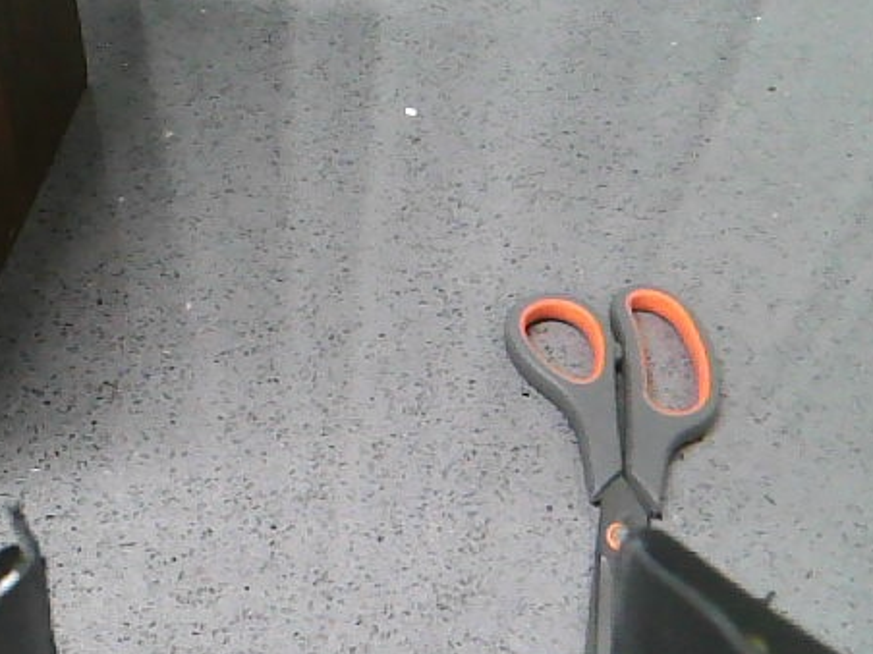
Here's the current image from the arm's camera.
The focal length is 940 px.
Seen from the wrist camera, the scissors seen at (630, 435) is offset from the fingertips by one hundred five millimetres right.
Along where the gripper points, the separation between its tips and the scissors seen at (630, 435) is one hundred ninety-nine millimetres.
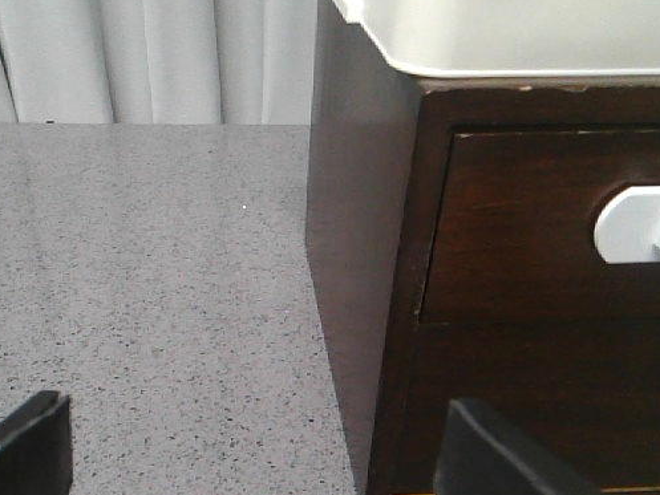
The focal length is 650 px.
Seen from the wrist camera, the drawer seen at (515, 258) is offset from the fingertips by ninety-four millimetres right.
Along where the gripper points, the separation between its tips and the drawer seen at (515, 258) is one hundred twenty-four millimetres.
